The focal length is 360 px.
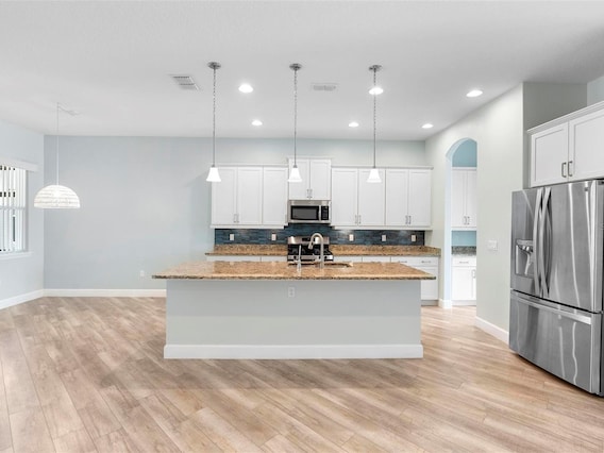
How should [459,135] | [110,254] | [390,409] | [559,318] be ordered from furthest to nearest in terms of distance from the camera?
[110,254] > [459,135] > [559,318] > [390,409]

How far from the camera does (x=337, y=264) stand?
14.4ft

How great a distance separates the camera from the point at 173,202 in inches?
256

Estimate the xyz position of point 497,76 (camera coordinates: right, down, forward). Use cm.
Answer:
(206, -159, 377)

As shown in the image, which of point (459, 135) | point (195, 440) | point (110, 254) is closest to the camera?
point (195, 440)

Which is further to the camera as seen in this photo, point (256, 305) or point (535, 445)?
point (256, 305)

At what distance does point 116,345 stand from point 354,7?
4052 mm

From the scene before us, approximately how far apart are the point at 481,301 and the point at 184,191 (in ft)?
16.8

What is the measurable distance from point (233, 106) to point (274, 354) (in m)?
3.20

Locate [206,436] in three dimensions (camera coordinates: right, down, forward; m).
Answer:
(-0.62, 1.36, 2.29)

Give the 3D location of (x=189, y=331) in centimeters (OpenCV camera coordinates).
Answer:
(-115, 107, 361)

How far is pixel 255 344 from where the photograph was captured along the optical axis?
364 cm

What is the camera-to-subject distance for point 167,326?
361 cm

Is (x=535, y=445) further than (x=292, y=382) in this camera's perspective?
No

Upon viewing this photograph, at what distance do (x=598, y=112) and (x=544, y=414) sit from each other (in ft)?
8.15

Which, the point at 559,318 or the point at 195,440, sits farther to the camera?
the point at 559,318

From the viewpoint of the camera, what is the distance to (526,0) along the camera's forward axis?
2.52 meters

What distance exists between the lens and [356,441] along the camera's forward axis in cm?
226

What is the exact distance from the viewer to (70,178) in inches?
254

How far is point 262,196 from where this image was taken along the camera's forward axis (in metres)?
6.20

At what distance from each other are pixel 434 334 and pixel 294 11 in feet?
12.8

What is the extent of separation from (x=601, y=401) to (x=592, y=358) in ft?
1.06

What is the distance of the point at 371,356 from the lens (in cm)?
367
